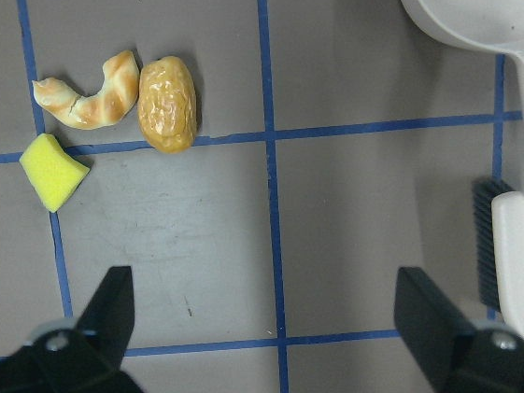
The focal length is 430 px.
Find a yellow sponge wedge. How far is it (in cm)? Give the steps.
Pixel: (55, 174)
Edge pixels: (26, 150), (72, 193)
Apparent size = sqrt((72 - 26)**2 + (193 - 150)**2) = 63 px
True size ~ 6.2 cm
Depth = focal length * true size / apparent size = 430 * 6.2 / 63 = 42.3 cm
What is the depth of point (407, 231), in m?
0.466
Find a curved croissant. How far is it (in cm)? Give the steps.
Pixel: (104, 108)
Edge pixels: (47, 111), (137, 82)
Apparent size = sqrt((137 - 47)**2 + (111 - 82)**2) = 95 px
True size ~ 9.1 cm
Depth = focal length * true size / apparent size = 430 * 9.1 / 95 = 41.2 cm
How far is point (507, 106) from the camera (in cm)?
45.2
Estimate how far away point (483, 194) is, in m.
0.455
